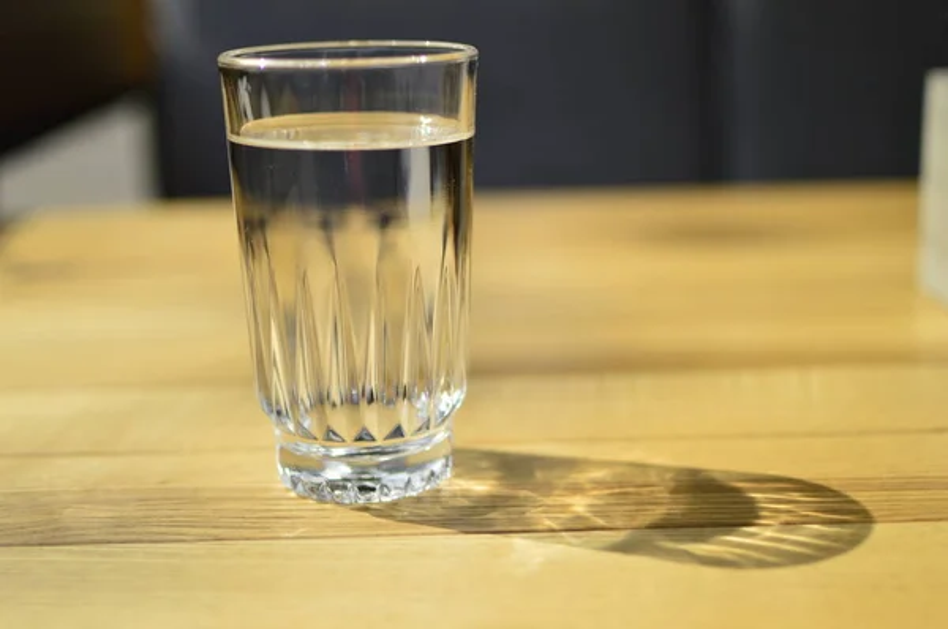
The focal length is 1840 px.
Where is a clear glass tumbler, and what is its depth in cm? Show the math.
Position in the image: (354, 253)
Opposite edges: (345, 41), (367, 500)
Span in pixels = √((367 − 345)² + (500 − 41)²) = 460 px
Actual span ≈ 12.7 cm
Distance from the camera = focal length × actual span ÷ span in pixels = 1840 × 12.7 ÷ 460 = 50.8 cm
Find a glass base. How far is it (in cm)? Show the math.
Position in the image: (364, 468)
Opposite edges: (280, 471), (451, 465)
Span in pixels = √((451 − 280)² + (471 − 465)²) = 171 px
Actual span ≈ 4.8 cm
Distance from the camera = focal length × actual span ÷ span in pixels = 1840 × 4.8 ÷ 171 = 51.6 cm
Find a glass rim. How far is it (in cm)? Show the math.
Position in the image: (345, 62)
Opposite edges: (218, 59), (477, 52)
Span in pixels = √((477 − 218)² + (59 − 52)²) = 259 px
Actual span ≈ 7.1 cm
Distance from the camera = focal length × actual span ÷ span in pixels = 1840 × 7.1 ÷ 259 = 50.4 cm
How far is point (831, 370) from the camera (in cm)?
61.9
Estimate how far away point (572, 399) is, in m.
0.597
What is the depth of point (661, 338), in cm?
66.4
